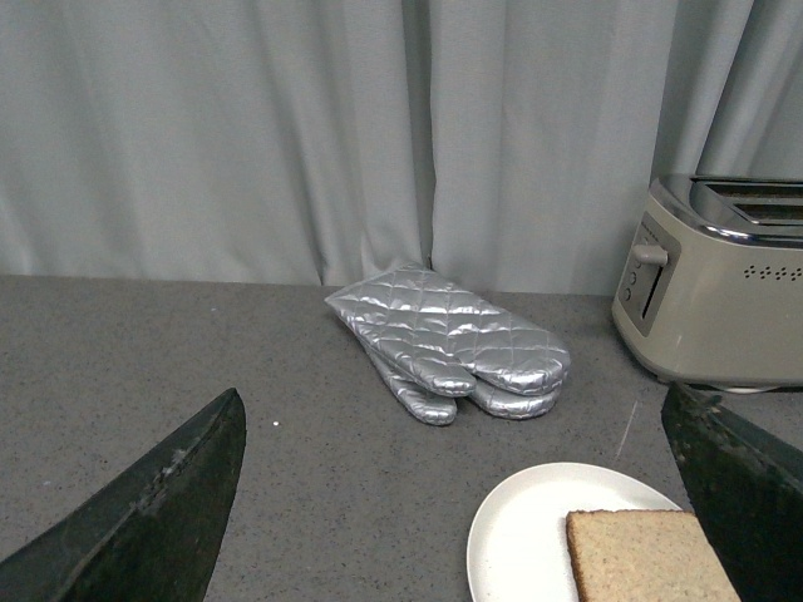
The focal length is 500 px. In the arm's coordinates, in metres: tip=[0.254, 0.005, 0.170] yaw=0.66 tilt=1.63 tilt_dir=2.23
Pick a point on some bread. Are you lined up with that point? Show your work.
Bread: at (646, 562)
Where the gripper would land, going straight down: below the picture
Offset right in the picture ≈ 0.173 m
Offset up in the picture ≈ 0.152 m
Picture right, in the arm's axes = (cos(yaw), sin(yaw)) = (cos(0.66), sin(0.66)) = (0.790, 0.613)
Picture up, in the arm's axes = (-sin(yaw), cos(yaw)) = (-0.613, 0.790)
Move = offset right · picture right + offset up · picture up = 0.173 · (0.790, 0.613) + 0.152 · (-0.613, 0.790) = (0.043, 0.226) m
New position = tip + move = (0.254, 0.005) + (0.043, 0.226) = (0.297, 0.231) m
Distance to move = √(0.043² + 0.226²) = 0.230 m
Lined up (within 0.02 m)? 0.230 ≥ 0.02, so no
